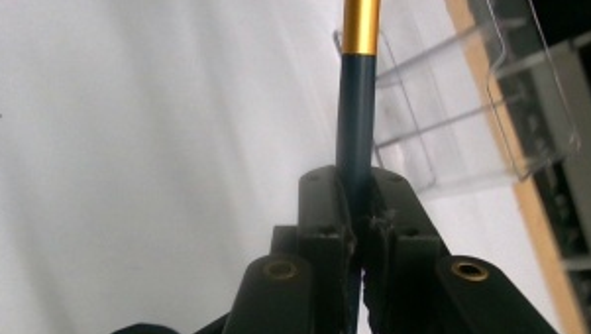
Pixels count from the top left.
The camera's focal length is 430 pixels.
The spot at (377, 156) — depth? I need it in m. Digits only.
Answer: 0.287
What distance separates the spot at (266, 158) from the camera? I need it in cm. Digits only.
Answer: 23.2
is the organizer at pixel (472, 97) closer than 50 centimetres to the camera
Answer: yes
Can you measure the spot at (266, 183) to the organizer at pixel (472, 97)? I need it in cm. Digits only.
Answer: 12.0
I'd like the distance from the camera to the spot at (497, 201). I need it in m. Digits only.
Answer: 0.378
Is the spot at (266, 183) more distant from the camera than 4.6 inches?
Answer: yes
